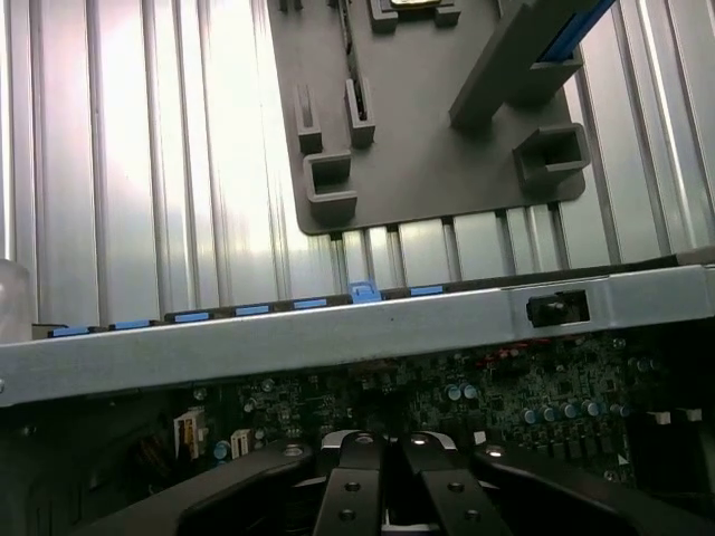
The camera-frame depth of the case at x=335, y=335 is 13.1 cm.
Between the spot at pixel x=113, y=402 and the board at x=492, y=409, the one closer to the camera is the spot at pixel x=113, y=402.
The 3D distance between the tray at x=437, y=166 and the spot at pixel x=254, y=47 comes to 16.6 cm.
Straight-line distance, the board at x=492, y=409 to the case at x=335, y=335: 18.7 cm.
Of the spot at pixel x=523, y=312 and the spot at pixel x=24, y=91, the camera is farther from the spot at pixel x=24, y=91.
